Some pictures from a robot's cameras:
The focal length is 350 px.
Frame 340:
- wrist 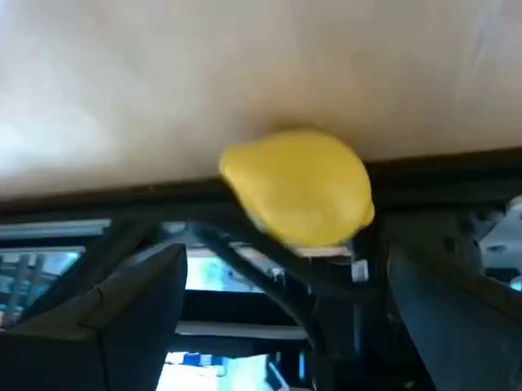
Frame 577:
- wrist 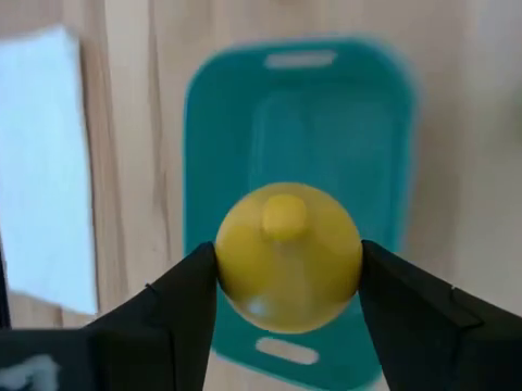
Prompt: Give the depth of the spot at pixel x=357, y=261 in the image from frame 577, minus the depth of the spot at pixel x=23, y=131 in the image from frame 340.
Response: -5.3 centimetres

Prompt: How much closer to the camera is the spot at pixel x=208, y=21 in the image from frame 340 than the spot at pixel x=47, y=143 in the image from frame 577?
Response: 20.9 centimetres

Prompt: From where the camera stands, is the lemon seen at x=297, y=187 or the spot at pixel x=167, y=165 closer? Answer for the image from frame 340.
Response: The lemon seen at x=297, y=187

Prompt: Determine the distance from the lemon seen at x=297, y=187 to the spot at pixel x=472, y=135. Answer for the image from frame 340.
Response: ~7.6 centimetres

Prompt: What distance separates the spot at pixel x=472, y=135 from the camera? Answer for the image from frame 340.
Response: ~14.0 centimetres

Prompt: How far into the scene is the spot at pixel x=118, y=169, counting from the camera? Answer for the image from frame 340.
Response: ~17.8 centimetres

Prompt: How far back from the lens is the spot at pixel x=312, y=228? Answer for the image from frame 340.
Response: ~12.3 centimetres

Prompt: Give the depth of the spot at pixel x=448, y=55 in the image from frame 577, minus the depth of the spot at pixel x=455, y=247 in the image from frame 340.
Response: 4.6 centimetres

